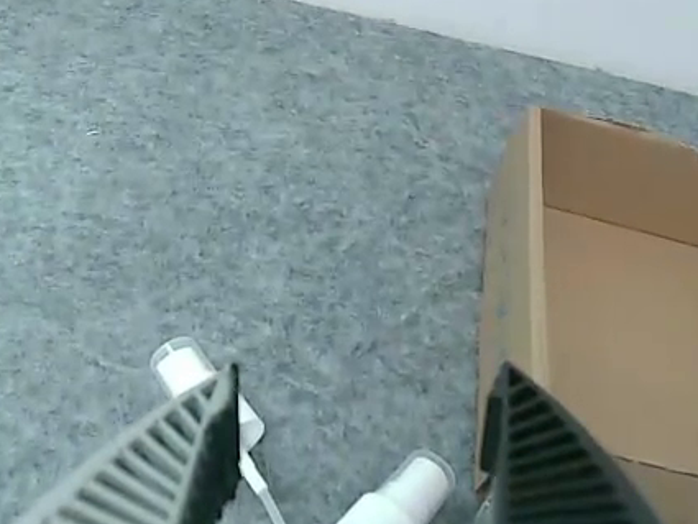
### Does point (381,206) fall at a range of less than 30cm from the camera?
a: Yes
b: No
b

### Which of point (611,289) and point (97,482) is at the greater distance from the camera?
a: point (97,482)
b: point (611,289)
b

### Quick one: point (316,352) or point (156,436), which is farther out from the camera?
a: point (156,436)
b: point (316,352)
b

### Estimate the camera's range to point (337,427).
a: 33.0cm
b: 16.8cm
c: 8.6cm
d: 4.4cm
a

### Please give distance of point (381,206) from point (611,289).
a: 24.5cm
b: 13.4cm
c: 45.0cm
b

### Where along the depth axis is point (38,271), counting from the camera?
a: 52.8cm
b: 21.1cm
c: 13.4cm
d: 33.4cm
d

### Say how far point (97,482) is from point (38,271).
a: 26.2cm
b: 56.6cm
a

